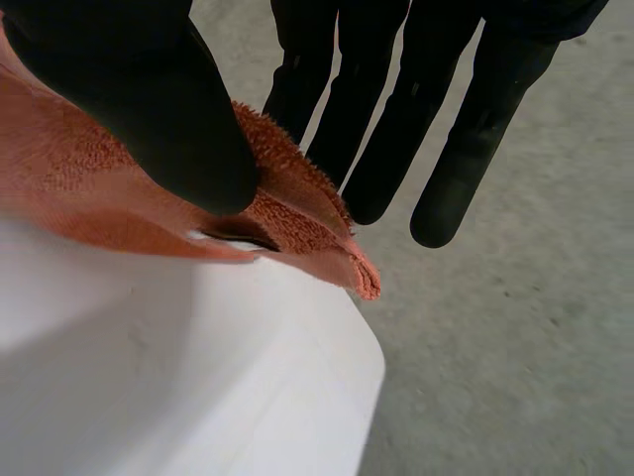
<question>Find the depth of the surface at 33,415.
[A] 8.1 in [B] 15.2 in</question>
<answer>A</answer>
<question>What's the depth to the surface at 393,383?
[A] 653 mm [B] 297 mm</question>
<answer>A</answer>
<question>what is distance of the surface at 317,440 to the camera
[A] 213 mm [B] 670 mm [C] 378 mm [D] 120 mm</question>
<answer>C</answer>
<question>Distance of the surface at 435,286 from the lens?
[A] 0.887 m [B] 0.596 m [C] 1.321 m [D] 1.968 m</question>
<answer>B</answer>
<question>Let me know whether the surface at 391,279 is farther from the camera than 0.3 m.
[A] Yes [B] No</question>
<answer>A</answer>
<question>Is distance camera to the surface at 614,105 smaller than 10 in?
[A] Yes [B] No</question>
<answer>B</answer>
